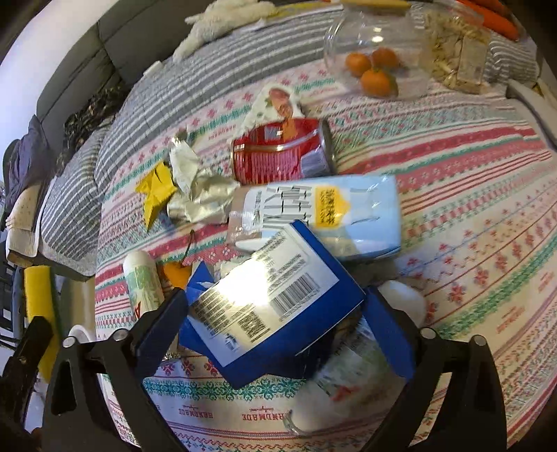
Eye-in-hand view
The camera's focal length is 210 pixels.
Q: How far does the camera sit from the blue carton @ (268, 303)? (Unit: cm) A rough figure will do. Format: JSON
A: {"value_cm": 10}
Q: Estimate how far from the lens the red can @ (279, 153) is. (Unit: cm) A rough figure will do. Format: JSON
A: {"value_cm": 17}
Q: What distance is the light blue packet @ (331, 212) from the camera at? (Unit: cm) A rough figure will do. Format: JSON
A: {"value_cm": 13}
